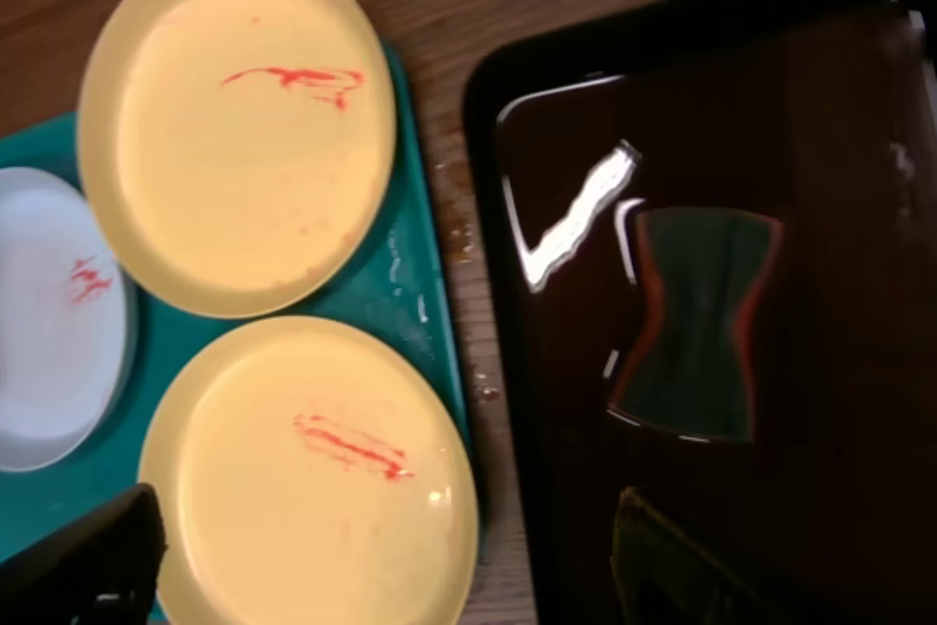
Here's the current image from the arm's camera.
Determine whether the pale yellow plate at pixel (304, 466) is within 40 centimeters of the end-effector fingertips. Yes or no?
Yes
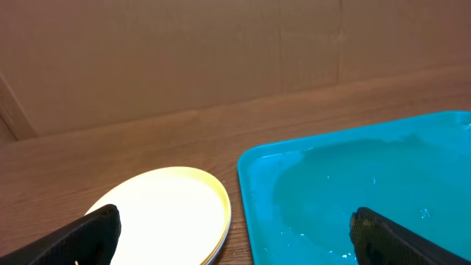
Determine whether the pale yellow plate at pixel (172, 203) is within 55 centimeters of the end-effector fingertips. Yes or no?
Yes
